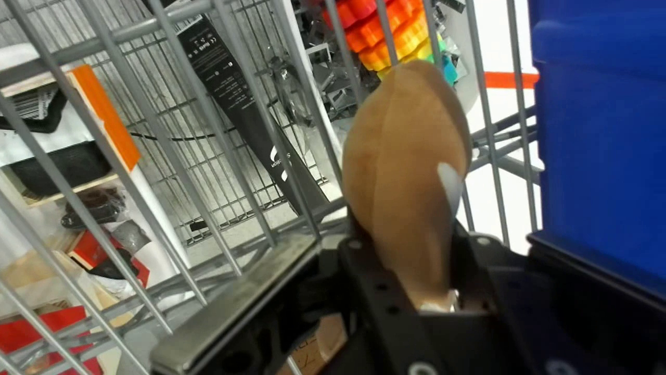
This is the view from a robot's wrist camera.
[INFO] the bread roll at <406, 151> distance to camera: 13 cm
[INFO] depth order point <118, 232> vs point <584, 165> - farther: point <118, 232>
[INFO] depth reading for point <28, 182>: 46 cm
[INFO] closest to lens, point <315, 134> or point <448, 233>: point <448, 233>
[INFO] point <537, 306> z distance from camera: 9 cm
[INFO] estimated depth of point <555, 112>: 17 cm
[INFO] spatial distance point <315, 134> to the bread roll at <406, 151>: 57 cm
